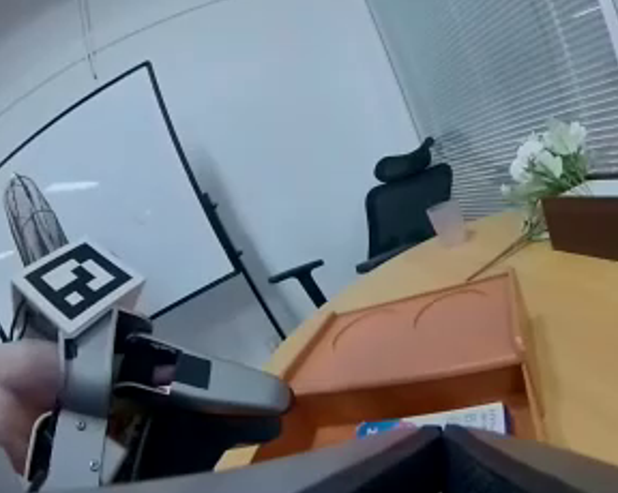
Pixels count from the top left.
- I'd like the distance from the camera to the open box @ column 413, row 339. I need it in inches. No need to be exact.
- Roughly 11 inches from the viewpoint.
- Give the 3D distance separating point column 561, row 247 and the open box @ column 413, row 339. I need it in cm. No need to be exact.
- Approximately 32 centimeters.
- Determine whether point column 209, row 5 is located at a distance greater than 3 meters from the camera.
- no
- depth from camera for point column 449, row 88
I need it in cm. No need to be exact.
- Somewhere near 111 centimeters.
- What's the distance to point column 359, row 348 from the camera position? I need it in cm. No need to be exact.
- Maybe 33 centimeters.
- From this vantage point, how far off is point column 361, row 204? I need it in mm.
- Estimated at 1609 millimeters.
